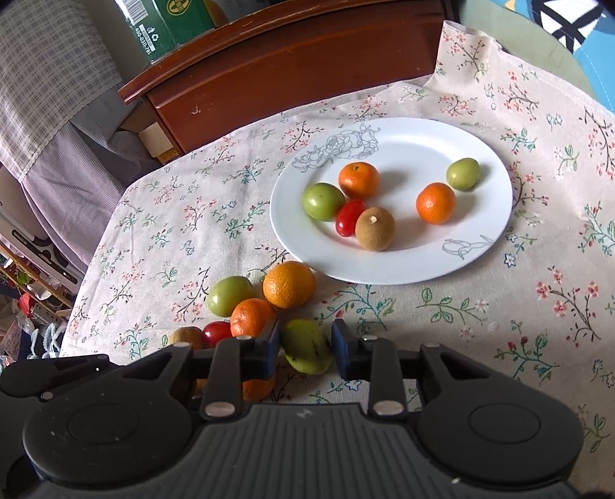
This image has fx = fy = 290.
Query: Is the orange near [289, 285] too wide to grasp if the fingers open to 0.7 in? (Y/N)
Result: Y.
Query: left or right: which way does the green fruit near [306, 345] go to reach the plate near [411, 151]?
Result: Right.
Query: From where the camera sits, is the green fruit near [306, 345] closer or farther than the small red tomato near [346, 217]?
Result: Closer.
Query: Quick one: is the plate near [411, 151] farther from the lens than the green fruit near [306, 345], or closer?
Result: Farther.
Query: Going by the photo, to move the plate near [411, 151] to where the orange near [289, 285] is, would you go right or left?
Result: Left.
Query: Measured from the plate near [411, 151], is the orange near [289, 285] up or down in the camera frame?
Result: Down.
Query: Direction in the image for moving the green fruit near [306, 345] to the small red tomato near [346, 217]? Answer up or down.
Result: Up.
